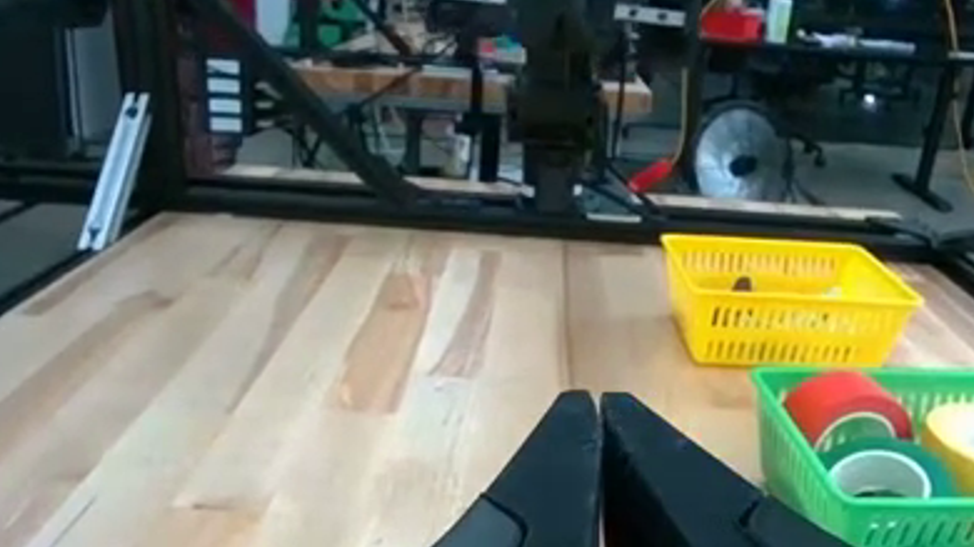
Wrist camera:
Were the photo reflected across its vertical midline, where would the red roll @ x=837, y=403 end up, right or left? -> Left.
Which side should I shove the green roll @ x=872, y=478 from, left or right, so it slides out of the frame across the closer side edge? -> Left.
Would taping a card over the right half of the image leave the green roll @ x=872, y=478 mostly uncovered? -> No.
